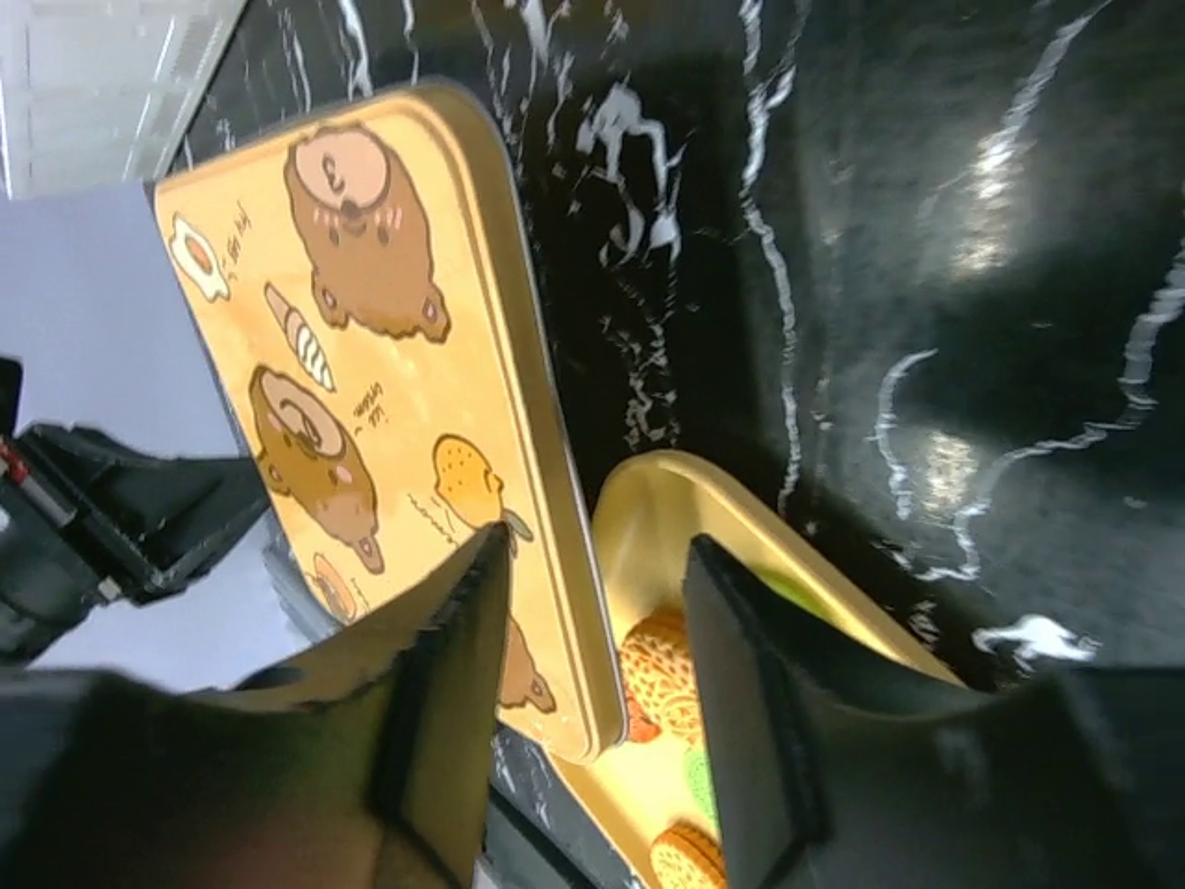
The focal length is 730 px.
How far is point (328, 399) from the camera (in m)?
0.228
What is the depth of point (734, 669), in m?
0.078
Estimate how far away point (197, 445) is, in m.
0.679
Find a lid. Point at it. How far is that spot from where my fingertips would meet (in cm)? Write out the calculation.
Where the fingertips would meet: pixel (591, 547), depth: about 14.9 cm
Lid: pixel (352, 354), depth: about 20.5 cm
Ahead = object depth - fingertip depth = 20.5 - 14.9 = 5.6 cm
Right of the fingertips: about -6.8 cm
Down from the fingertips: about -4.7 cm
Total distance = sqrt(ahead^2 + right^2 + down^2) = sqrt(5.6^2 + (-6.8)^2 + (-4.7)^2) = 10.0 cm
